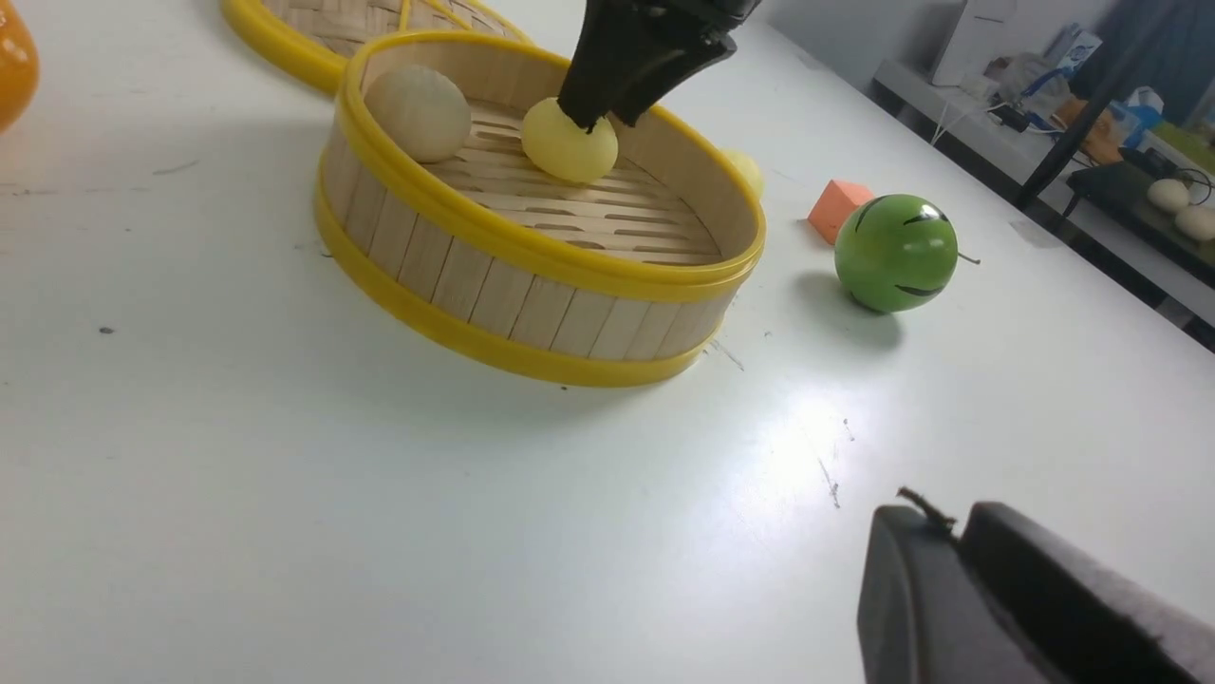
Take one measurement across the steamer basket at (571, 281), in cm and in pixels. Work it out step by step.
Physical size ≈ 20.1 cm
Opposite edges: (336, 118), (724, 312)
Size in the image = √((724 - 336)² + (312 - 118)²) = 434 px
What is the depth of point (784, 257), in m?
0.603
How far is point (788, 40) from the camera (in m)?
1.155
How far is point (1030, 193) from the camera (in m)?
1.209
